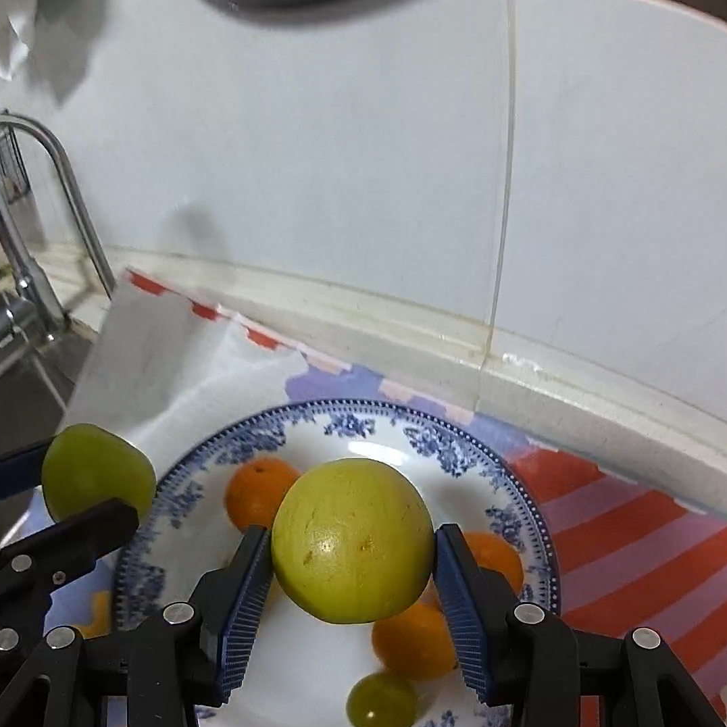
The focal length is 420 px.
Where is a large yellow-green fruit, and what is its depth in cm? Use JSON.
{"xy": [352, 531], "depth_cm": 9.9}
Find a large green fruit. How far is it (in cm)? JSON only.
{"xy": [89, 467], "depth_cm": 13.1}
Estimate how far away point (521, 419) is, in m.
0.23
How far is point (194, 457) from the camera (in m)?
0.23
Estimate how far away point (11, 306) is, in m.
0.36
